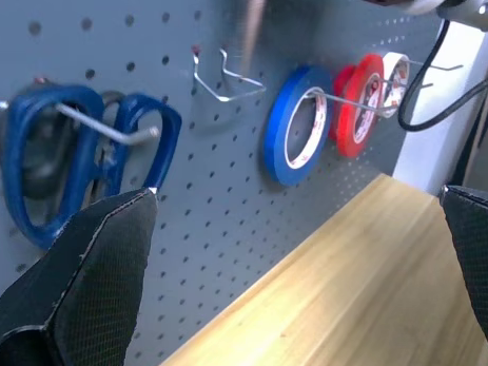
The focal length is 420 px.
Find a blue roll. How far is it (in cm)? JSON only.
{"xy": [310, 78], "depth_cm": 37.3}
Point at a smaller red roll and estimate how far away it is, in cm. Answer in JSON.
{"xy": [340, 82], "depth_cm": 44.1}
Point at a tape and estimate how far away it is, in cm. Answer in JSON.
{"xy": [364, 89], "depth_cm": 46.3}
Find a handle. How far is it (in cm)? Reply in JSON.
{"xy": [134, 104], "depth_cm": 20.0}
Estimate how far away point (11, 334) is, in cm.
5.6
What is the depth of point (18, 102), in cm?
16.3
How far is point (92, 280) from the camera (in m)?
0.068
